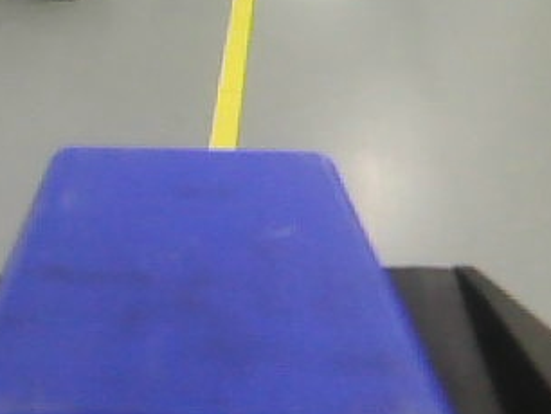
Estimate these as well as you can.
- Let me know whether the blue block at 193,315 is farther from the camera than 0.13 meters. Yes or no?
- No.
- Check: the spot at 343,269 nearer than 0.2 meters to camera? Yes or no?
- Yes.
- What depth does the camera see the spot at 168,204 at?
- Approximately 0.114 meters.
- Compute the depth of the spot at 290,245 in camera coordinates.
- Approximately 0.107 meters.
